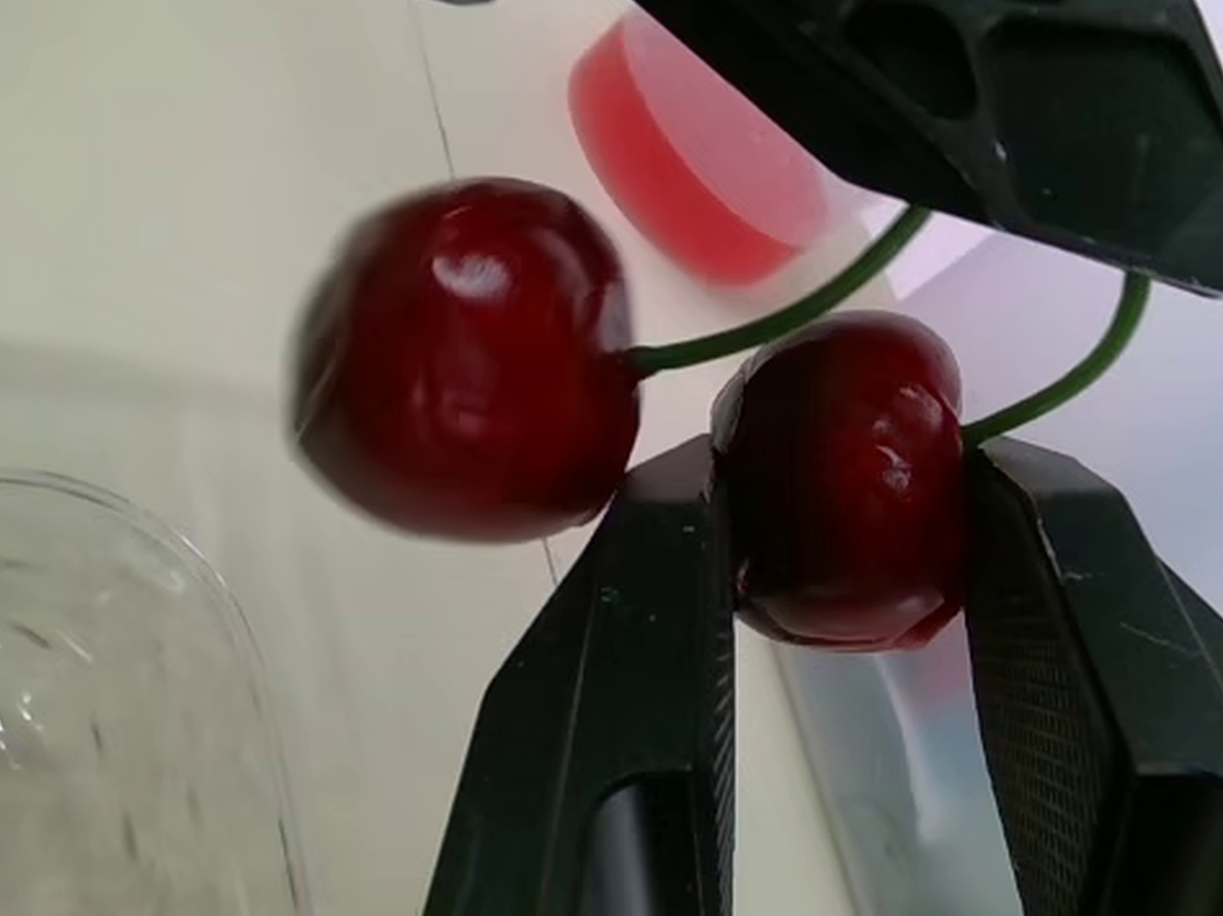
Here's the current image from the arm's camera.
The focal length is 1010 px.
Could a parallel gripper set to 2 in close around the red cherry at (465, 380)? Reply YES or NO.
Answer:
YES
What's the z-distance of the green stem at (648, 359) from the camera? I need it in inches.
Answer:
3.8 in
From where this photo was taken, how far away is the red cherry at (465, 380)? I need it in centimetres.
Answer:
8.2 cm
